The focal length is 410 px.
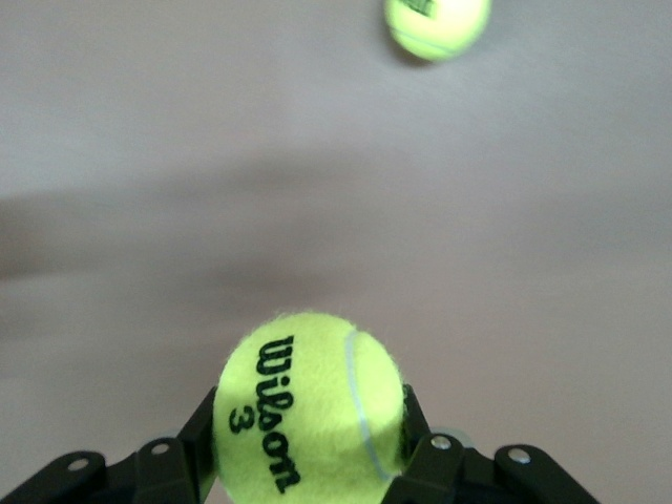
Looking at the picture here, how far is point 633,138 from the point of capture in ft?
1.12

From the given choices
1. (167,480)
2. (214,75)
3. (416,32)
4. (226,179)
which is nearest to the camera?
(167,480)

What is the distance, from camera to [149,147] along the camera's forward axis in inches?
14.01

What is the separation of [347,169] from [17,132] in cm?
29.2

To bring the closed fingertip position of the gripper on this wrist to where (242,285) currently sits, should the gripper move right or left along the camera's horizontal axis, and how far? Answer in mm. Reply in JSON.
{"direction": "left", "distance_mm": 82}

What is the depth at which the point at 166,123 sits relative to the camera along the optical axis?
0.35 m

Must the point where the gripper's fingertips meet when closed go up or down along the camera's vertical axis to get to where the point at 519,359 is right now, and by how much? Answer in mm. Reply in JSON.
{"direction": "down", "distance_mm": 48}

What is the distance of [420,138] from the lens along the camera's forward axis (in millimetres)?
348

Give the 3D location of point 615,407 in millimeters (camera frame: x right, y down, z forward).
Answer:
(294, 163, 426)

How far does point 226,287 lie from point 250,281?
2.5cm

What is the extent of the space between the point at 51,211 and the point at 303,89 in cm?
26.1

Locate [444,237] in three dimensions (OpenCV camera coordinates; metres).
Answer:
(0.098, -0.015, 0.374)

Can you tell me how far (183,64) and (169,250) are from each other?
0.541 ft

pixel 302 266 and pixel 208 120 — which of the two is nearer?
pixel 208 120

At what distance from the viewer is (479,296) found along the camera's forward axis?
0.39 m

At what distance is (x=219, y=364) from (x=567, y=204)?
1.215ft

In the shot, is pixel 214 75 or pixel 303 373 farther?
pixel 214 75

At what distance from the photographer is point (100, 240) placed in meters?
0.38

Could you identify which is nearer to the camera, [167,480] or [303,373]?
[167,480]

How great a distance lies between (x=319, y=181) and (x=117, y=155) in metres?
0.18

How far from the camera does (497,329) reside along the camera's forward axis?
1.317ft

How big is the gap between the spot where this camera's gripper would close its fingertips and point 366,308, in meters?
0.24

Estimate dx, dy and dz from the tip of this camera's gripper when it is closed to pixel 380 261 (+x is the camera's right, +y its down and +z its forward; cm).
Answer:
(5.1, -5.2, 21.9)

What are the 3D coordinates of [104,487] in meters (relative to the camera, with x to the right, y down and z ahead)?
(-0.060, 0.060, 0.103)

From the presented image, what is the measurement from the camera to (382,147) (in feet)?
1.15

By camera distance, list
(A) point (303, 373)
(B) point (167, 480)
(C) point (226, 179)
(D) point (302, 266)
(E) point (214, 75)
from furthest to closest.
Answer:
(D) point (302, 266) > (C) point (226, 179) > (E) point (214, 75) > (A) point (303, 373) > (B) point (167, 480)

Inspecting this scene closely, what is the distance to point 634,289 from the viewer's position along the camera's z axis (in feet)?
1.26
